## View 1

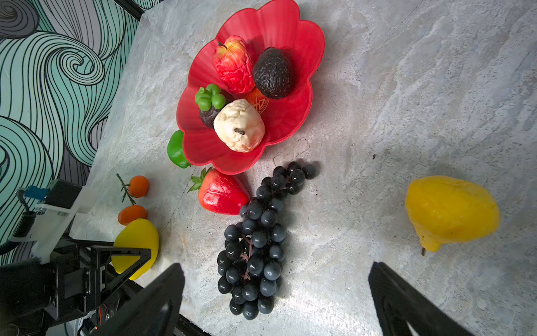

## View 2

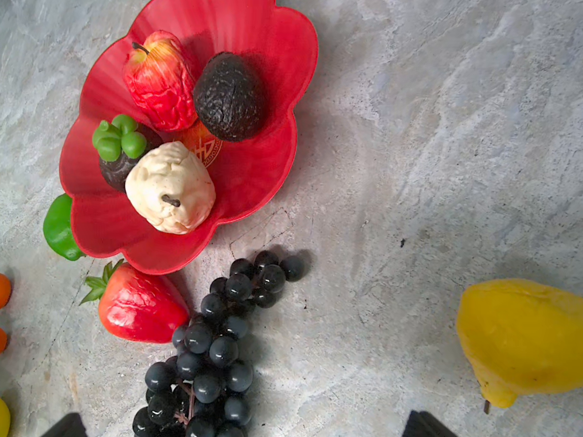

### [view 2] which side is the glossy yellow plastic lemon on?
Right.

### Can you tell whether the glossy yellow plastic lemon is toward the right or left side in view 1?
Left.

